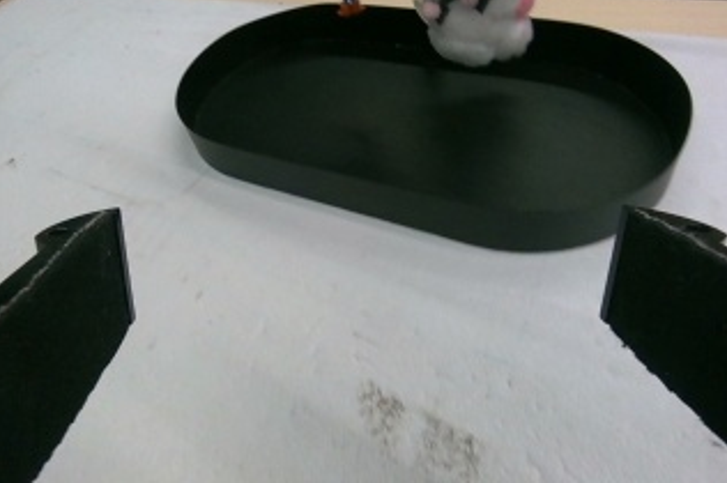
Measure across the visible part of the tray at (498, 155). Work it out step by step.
Real size ≈ 29.2 cm
Opposite edges: (179, 107), (679, 147)
Apparent size = sqrt((679 - 179)^2 + (147 - 107)^2) = 502 px
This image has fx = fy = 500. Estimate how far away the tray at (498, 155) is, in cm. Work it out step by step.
Distance = focal length * real size / apparent size = 500 * 29.2 / 502 = 29.1 cm
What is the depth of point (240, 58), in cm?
38.3
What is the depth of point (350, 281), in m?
0.242
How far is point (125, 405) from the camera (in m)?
0.223
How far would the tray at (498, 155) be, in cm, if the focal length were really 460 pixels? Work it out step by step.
Distance = focal length * real size / apparent size = 460 * 29.2 / 502 = 26.8 cm
